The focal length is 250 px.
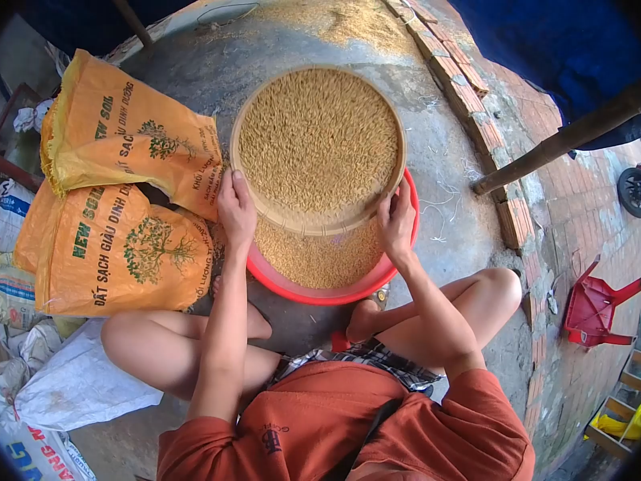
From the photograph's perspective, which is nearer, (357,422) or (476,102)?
(357,422)

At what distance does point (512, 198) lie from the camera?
2.144ft

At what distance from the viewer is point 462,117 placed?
752mm

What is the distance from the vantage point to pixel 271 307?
67.2cm

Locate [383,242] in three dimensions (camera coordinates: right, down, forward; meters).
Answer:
(0.099, 0.002, 0.382)

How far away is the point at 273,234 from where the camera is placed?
0.679 meters

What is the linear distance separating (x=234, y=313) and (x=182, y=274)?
0.282m

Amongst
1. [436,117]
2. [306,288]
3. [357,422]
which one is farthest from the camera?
[436,117]

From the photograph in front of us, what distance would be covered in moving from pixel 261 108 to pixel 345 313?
1.897ft

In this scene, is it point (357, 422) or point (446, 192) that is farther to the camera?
point (446, 192)

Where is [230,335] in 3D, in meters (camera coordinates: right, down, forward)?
(-0.137, 0.144, 0.339)

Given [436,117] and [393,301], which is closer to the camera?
[393,301]

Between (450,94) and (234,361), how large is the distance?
111.1 cm

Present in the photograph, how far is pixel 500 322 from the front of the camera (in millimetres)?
333

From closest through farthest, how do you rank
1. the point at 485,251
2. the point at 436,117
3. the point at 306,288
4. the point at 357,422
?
the point at 357,422, the point at 306,288, the point at 485,251, the point at 436,117

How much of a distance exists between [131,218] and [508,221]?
1.085 meters

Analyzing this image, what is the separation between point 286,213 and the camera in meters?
0.405

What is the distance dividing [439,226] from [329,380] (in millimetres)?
595

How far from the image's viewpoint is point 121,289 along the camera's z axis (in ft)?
1.257

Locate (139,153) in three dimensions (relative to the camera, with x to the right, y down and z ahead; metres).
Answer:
(-0.391, -0.188, 0.403)

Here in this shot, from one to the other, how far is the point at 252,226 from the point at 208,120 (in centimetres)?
60.8

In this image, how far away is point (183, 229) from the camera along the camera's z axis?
52.9 cm

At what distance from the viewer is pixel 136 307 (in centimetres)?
43.1
